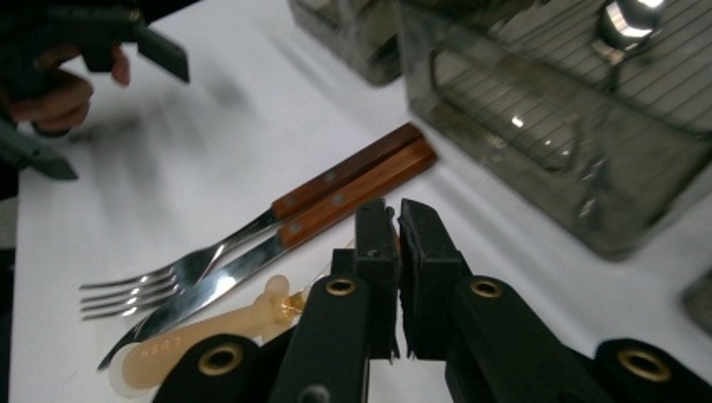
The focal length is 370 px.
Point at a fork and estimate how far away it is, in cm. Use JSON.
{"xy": [130, 296], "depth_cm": 20.0}
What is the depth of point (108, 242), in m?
0.23
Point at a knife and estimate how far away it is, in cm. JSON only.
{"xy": [413, 158], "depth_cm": 20.0}
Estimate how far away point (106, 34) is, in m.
0.23
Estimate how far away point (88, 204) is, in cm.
25.7
